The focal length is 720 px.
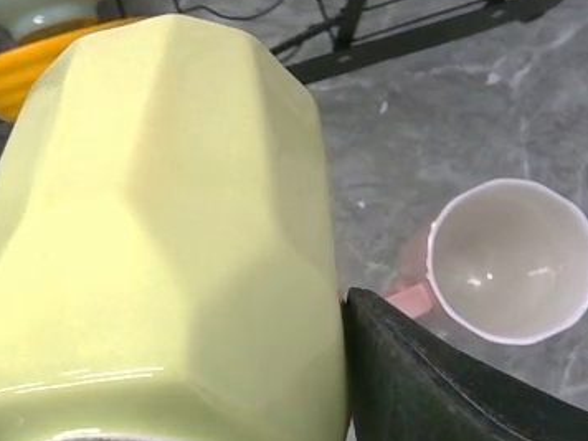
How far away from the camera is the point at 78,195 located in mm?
117

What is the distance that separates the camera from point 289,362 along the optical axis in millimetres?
110

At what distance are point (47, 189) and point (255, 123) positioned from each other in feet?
0.149

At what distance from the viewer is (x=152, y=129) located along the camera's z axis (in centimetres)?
13.1

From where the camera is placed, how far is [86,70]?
0.489ft

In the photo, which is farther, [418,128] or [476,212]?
[418,128]

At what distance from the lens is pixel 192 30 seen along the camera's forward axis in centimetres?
16.5

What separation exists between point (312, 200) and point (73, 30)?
326mm

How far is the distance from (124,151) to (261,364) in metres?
0.046

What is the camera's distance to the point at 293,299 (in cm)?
11.8

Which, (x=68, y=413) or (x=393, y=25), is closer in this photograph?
(x=68, y=413)

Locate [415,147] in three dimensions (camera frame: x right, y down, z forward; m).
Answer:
(0.078, -0.049, 0.495)

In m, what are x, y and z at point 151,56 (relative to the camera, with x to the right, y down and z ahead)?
(-0.031, -0.035, 0.151)

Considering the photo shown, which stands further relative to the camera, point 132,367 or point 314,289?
point 314,289

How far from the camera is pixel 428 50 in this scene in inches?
19.84

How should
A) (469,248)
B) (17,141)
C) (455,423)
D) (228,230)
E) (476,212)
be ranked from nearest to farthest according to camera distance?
(455,423), (228,230), (17,141), (476,212), (469,248)

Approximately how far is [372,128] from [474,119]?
0.222ft

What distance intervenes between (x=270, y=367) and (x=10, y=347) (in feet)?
0.124

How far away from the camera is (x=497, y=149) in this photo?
499 mm

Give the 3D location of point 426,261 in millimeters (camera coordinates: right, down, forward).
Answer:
(64, 20, 371)

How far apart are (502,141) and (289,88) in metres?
0.358

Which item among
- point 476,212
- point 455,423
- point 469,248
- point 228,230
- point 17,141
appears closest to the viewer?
point 455,423

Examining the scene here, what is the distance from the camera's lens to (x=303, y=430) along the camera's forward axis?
107 mm
